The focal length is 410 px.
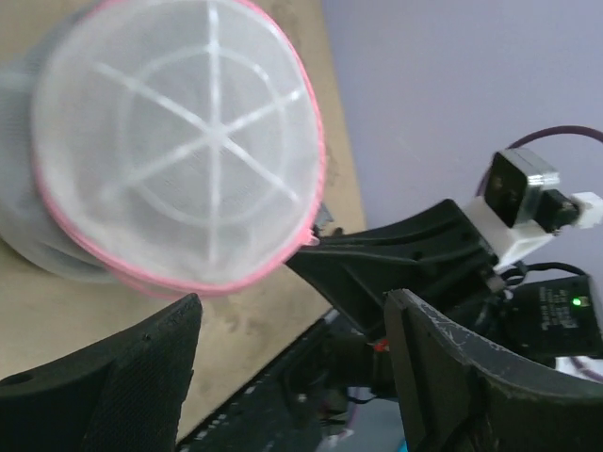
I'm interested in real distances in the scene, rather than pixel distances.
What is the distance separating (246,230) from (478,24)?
583 mm

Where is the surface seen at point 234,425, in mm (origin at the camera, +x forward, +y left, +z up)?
(363, 60, -179)

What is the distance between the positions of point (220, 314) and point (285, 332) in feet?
0.361

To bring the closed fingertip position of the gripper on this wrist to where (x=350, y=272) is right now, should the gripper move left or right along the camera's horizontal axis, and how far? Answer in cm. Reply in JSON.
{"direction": "right", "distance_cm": 3.1}

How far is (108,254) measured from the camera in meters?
0.189

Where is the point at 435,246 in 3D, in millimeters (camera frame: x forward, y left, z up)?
(247, -83, -13)

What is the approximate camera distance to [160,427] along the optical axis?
10.8 cm

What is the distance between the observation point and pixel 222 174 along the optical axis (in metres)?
0.202

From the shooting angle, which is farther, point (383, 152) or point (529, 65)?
point (383, 152)

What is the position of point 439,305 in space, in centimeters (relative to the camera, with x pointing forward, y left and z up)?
(25.8, -9.0, -5.2)

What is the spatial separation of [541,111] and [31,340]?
0.671 metres

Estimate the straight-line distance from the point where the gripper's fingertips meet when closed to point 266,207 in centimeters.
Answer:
8.3

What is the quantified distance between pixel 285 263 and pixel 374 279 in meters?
0.057

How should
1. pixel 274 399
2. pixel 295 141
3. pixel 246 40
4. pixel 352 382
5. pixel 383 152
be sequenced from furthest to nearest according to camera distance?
pixel 383 152, pixel 352 382, pixel 274 399, pixel 295 141, pixel 246 40

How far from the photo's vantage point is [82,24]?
188 mm

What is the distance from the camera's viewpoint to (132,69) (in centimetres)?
18.5

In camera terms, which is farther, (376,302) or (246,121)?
(376,302)

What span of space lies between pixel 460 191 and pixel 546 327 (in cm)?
43.4

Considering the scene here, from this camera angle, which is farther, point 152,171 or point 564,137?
point 564,137

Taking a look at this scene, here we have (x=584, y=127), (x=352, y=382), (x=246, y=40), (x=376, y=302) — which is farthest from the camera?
(x=584, y=127)

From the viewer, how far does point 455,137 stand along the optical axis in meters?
0.655

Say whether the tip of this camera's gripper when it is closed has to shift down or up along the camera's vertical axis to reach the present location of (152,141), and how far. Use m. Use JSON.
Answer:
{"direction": "up", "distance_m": 0.065}

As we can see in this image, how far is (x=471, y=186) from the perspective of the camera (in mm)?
660

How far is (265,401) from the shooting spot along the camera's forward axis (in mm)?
403

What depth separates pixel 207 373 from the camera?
35.1 centimetres

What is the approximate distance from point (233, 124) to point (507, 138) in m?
0.557

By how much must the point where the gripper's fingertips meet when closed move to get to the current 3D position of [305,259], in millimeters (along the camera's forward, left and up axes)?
(97, -3, 6)
